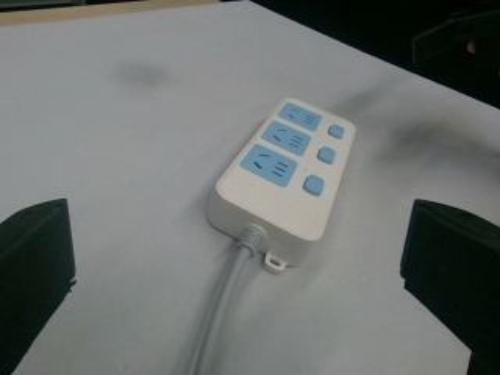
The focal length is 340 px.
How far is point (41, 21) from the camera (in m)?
0.404
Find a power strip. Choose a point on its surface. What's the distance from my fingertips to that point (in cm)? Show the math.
Where the fingertips would meet: at (235, 210), depth ≈ 11.4 cm
Power strip: at (275, 186), depth ≈ 22.1 cm
Forward = object depth − fingertip depth = 22.1 − 11.4 = 10.7 cm
Right of the fingertips ≈ 3.5 cm
Down from the fingertips ≈ -0.8 cm
Straight-line distance = √(forward² + right² + down²) = √(10.7² + 3.5² + (-0.8)²) = 11.3 cm
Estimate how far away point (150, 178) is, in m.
0.248
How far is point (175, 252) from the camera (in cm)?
20.6
